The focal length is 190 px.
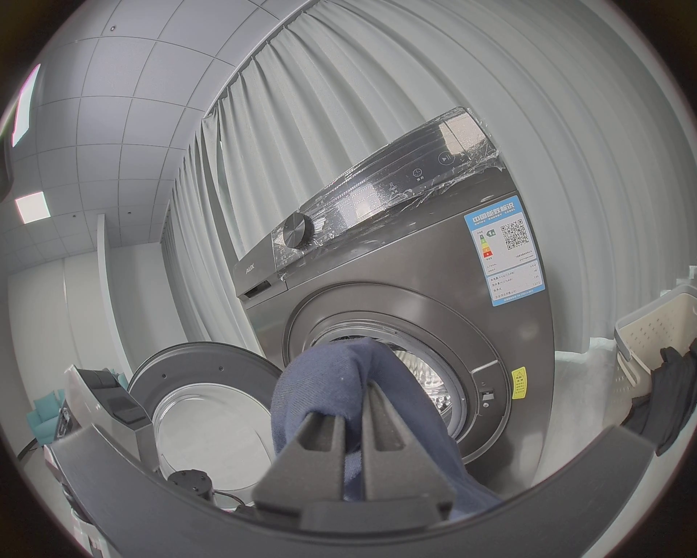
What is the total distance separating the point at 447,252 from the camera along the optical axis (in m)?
0.204

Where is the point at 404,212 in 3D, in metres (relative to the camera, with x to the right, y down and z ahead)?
(0.067, -0.079, 0.217)

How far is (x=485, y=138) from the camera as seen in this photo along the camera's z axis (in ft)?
0.488

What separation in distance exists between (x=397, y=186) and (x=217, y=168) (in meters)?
1.810

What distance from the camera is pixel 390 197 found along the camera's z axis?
0.710 feet

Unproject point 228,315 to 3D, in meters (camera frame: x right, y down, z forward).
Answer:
(-1.094, 0.338, 1.508)

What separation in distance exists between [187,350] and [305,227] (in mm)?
353

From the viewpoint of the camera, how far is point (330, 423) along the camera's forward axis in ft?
0.202

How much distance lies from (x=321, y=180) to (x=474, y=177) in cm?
92.7

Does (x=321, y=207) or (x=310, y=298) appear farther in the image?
(x=310, y=298)

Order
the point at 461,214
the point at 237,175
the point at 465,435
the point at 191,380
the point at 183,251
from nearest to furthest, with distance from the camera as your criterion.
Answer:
the point at 461,214 → the point at 465,435 → the point at 191,380 → the point at 237,175 → the point at 183,251

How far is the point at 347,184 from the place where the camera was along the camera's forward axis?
251 mm

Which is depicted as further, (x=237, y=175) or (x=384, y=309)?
(x=237, y=175)

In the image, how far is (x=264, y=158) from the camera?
1.057 metres

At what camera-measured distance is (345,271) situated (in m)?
0.279

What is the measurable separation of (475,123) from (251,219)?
1356 millimetres

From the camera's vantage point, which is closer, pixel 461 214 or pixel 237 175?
pixel 461 214

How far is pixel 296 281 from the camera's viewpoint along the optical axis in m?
0.336

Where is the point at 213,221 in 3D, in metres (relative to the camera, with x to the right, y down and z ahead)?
(-1.105, -0.456, 1.290)

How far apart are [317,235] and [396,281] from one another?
13.8 cm

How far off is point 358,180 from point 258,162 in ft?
4.152

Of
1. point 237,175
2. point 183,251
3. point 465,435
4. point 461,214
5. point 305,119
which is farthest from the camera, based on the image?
point 183,251

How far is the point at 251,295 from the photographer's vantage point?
44.1 cm
